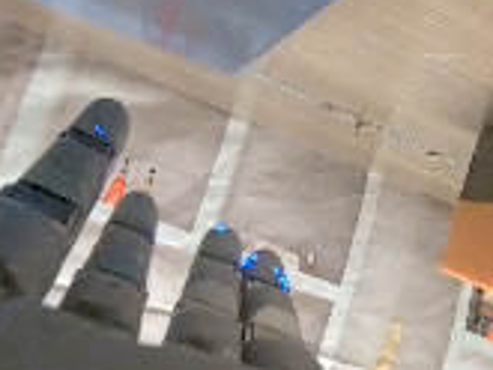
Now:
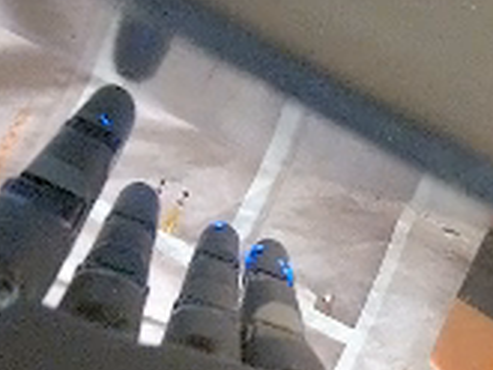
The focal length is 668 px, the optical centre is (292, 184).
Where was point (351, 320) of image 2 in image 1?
[335, 278]
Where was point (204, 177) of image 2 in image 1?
[169, 151]
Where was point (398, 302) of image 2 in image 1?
[380, 253]
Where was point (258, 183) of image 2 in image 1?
[226, 150]
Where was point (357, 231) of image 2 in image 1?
[330, 187]
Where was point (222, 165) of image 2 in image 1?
[186, 137]
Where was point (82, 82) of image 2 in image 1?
[28, 67]
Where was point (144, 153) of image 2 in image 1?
hidden
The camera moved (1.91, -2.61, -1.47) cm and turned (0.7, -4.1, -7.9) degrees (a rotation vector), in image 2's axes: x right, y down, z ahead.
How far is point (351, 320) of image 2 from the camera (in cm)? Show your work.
In image 1: (335, 278)
Lens distortion: small, but non-square pixels can throw off triangulation
Depth by eye ≈ 71.8 cm
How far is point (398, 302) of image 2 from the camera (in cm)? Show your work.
In image 1: (380, 253)
Lens distortion: small, but non-square pixels can throw off triangulation
Depth by eye ≈ 73.9 cm
